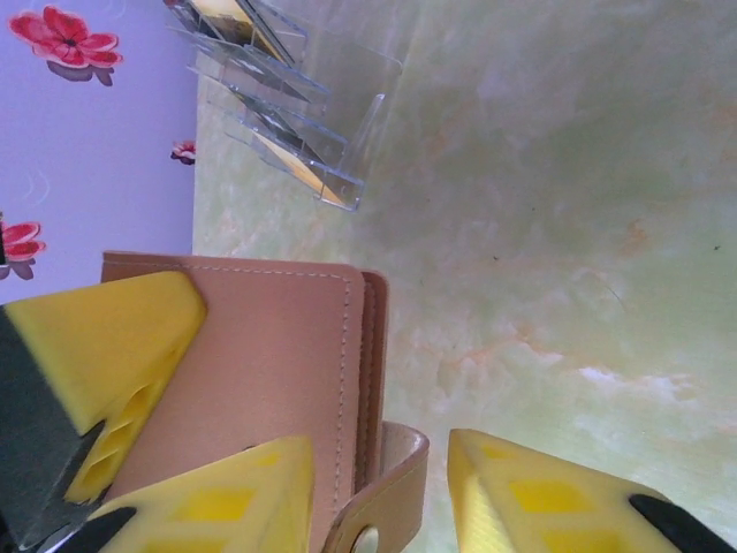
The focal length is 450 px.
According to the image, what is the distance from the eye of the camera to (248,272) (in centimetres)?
11.0

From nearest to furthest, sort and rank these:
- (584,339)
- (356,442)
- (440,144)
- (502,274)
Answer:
1. (356,442)
2. (584,339)
3. (502,274)
4. (440,144)

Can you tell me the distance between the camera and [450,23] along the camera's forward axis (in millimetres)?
252

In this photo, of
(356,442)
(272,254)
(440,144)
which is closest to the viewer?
(356,442)

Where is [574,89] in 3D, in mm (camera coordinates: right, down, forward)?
(89, -82, 195)

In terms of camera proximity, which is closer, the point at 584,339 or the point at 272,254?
the point at 584,339

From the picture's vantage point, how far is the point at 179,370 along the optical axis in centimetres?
11.9

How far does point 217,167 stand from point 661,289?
1.603 ft

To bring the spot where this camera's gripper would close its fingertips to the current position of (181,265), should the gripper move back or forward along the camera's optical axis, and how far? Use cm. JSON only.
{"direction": "forward", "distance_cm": 2.4}

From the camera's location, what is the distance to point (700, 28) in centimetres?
15.9

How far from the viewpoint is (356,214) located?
1.038ft

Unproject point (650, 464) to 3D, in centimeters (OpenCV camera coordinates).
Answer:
(10.5, 7.1, 16.8)

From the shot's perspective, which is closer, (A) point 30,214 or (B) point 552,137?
(B) point 552,137

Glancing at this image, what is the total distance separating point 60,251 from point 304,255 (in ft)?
1.32

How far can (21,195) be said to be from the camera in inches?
21.60

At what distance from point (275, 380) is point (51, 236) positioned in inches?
23.82

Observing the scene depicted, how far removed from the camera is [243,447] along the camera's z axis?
0.366ft

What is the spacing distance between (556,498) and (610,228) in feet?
0.47

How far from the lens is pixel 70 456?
0.10 meters

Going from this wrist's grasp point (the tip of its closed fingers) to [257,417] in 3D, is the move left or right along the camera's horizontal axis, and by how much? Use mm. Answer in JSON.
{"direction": "left", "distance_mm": 30}

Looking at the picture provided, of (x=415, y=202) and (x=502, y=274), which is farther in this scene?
(x=415, y=202)

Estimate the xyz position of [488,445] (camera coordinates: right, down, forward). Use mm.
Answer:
(21, 31, 82)

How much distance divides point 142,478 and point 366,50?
291 millimetres

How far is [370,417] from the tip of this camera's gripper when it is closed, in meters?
0.01

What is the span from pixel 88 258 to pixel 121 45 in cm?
29.9

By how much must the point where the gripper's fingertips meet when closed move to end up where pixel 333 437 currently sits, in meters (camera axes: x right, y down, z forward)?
(-0.011, 0.001, 0.011)

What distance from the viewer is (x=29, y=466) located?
0.10 metres
